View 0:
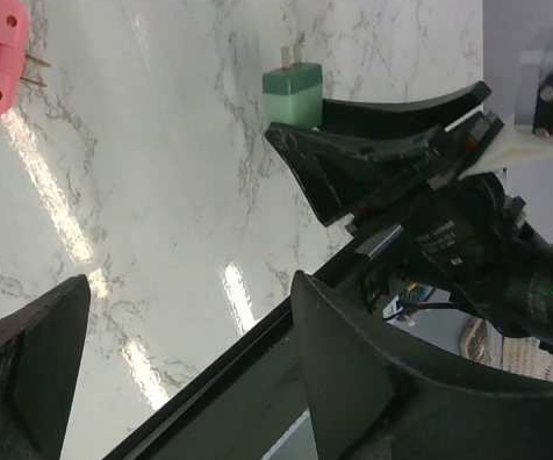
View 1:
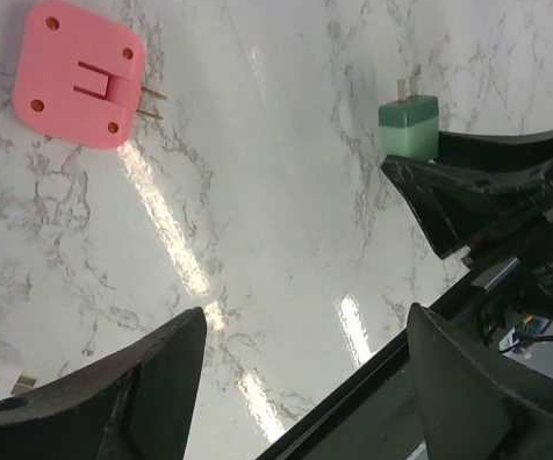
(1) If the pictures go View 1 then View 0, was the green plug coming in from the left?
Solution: No
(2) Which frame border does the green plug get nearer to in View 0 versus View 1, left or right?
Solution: Left
